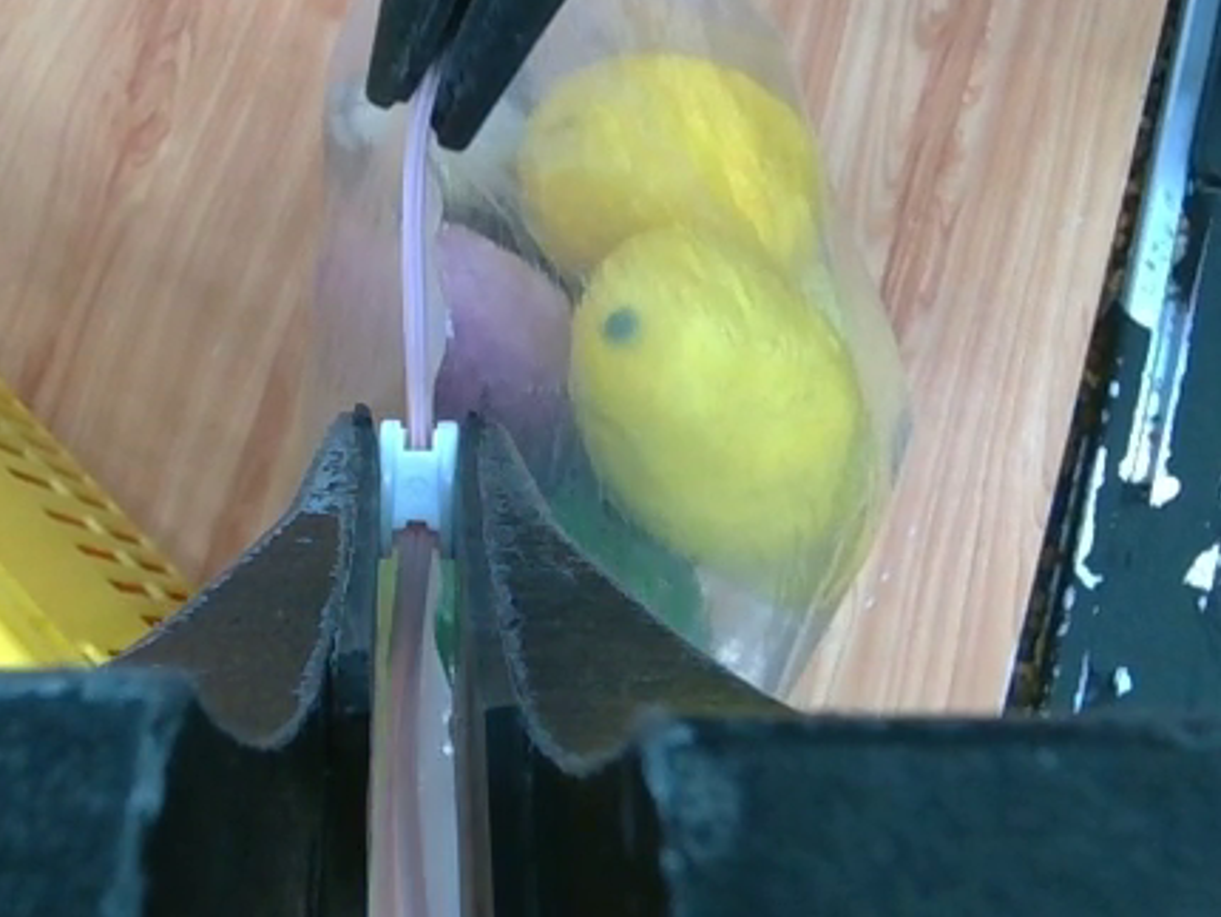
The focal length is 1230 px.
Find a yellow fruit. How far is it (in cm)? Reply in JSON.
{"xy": [660, 137], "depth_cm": 25.4}
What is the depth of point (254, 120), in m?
0.49
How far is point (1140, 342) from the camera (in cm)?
40.7
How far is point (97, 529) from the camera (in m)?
0.39
